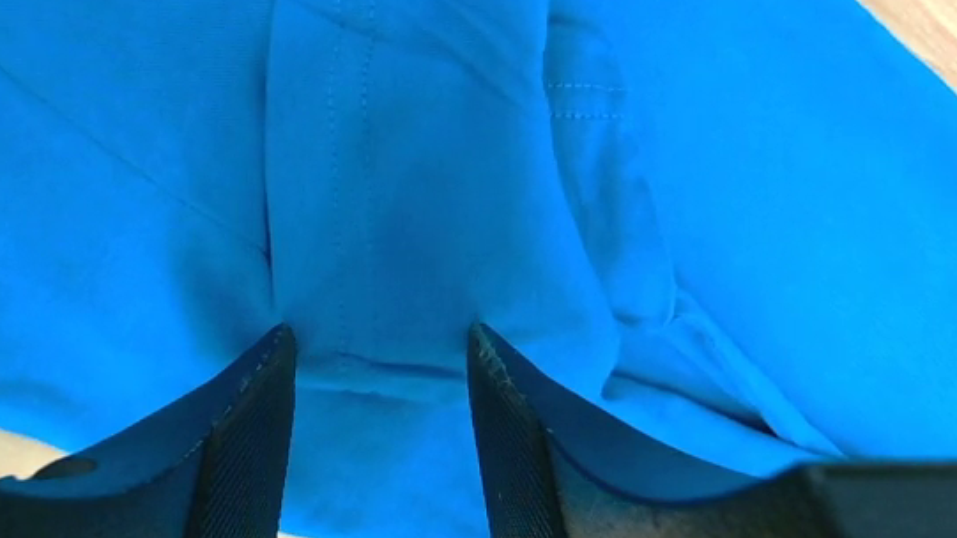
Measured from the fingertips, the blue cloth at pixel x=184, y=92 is 6.6cm away.
